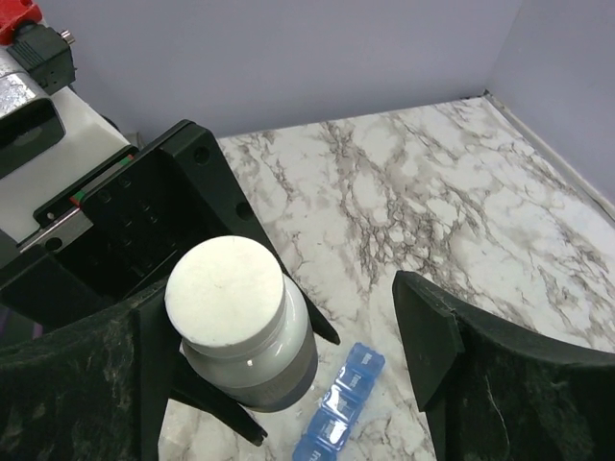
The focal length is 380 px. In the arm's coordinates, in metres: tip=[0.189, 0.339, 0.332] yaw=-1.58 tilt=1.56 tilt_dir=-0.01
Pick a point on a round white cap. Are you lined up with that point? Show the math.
Round white cap: pixel (225, 287)
Going straight down, the gripper lands at: (292, 278)
Offset right in the picture ≈ -0.022 m
Offset up in the picture ≈ -0.016 m
Picture right, in the arm's axes = (cos(yaw), sin(yaw)) = (cos(-1.58), sin(-1.58)) = (-0.009, -1.000)
Picture up, in the arm's axes = (-sin(yaw), cos(yaw)) = (1.000, -0.009)
Move = offset right · picture right + offset up · picture up = -0.022 · (-0.009, -1.000) + (-0.016) · (1.000, -0.009) = (-0.016, 0.022) m
New position = tip + move = (0.189, 0.339) + (-0.016, 0.022) = (0.173, 0.361) m
Distance to move = √((-0.016)² + 0.022²) = 0.027 m
Lined up (within 0.02 m)? 0.027 ≥ 0.02, so no
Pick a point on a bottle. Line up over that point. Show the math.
Bottle: pixel (237, 312)
Going straight down, the gripper lands at: (292, 278)
Offset right in the picture ≈ -0.017 m
Offset up in the picture ≈ -0.024 m
Picture right, in the arm's axes = (cos(yaw), sin(yaw)) = (cos(-1.58), sin(-1.58)) = (-0.009, -1.000)
Picture up, in the arm's axes = (-sin(yaw), cos(yaw)) = (1.000, -0.009)
Move = offset right · picture right + offset up · picture up = -0.017 · (-0.009, -1.000) + (-0.024) · (1.000, -0.009) = (-0.024, 0.017) m
New position = tip + move = (0.189, 0.339) + (-0.024, 0.017) = (0.165, 0.356) m
Distance to move = √((-0.024)² + 0.017²) = 0.029 m
Lined up to begin with (within 0.02 m)? 0.029 ≥ 0.02, so no
